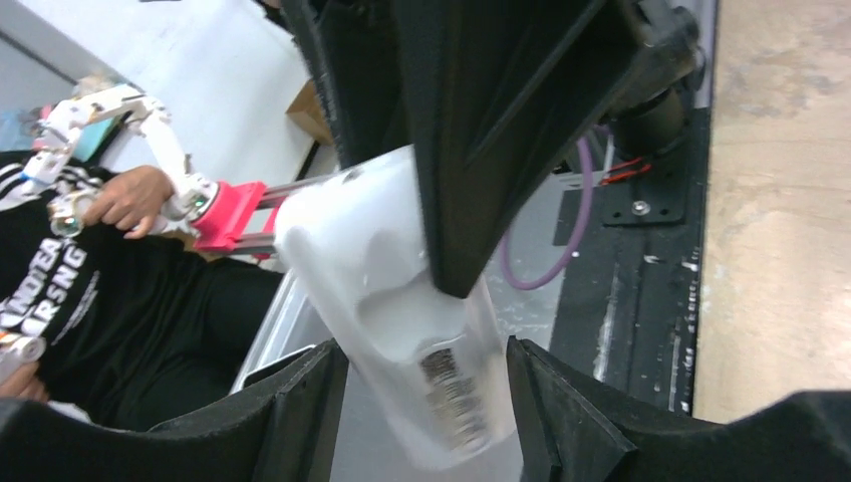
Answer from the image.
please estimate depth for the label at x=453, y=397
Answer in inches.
5.3 in

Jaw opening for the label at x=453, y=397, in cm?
1.5 cm

